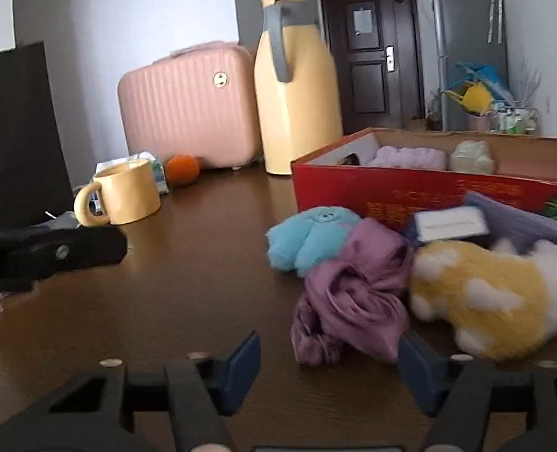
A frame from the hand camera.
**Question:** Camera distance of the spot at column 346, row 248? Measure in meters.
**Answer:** Around 0.27 m

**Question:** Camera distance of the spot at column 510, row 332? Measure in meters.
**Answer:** Around 0.18 m

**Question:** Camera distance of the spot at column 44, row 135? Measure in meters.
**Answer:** Around 0.58 m

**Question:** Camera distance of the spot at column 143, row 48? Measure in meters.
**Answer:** Around 3.01 m

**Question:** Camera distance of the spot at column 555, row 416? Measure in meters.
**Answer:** Around 0.05 m

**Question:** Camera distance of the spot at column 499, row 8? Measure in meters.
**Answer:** Around 2.31 m

